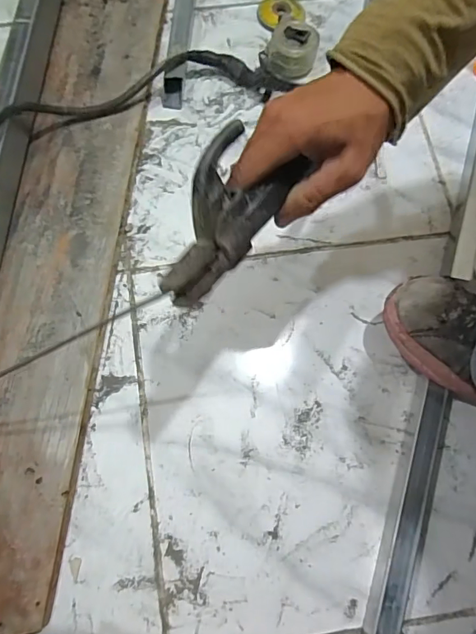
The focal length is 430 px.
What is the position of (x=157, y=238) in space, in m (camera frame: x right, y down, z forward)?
(-0.098, -0.090, 0.524)

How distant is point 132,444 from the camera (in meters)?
0.430

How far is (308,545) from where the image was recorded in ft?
1.335

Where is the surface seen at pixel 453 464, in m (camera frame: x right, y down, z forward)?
(0.223, 0.156, 0.451)

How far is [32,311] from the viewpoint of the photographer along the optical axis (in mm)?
467

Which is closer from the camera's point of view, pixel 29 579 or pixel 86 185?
pixel 29 579

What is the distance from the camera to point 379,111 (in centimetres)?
31.1

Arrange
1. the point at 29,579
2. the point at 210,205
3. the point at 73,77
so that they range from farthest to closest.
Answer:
1. the point at 73,77
2. the point at 29,579
3. the point at 210,205

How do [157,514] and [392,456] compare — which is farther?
[392,456]

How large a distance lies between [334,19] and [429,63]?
17.96 inches

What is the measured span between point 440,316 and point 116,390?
333mm

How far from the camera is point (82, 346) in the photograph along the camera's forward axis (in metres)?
0.457

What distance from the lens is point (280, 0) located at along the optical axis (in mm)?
686

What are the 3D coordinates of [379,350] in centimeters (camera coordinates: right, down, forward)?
(15.5, 4.0, 49.2)

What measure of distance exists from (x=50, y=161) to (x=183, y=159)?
16.3 cm

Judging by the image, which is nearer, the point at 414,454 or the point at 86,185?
the point at 414,454

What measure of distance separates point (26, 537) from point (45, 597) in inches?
2.28

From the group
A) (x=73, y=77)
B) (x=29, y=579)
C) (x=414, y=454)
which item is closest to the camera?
(x=29, y=579)

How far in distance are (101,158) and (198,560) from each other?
0.473 meters

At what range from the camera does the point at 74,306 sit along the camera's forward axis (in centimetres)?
47.2

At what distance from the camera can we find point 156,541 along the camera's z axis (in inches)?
15.59

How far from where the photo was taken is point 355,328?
0.498 metres

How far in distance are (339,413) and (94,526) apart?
0.277 meters
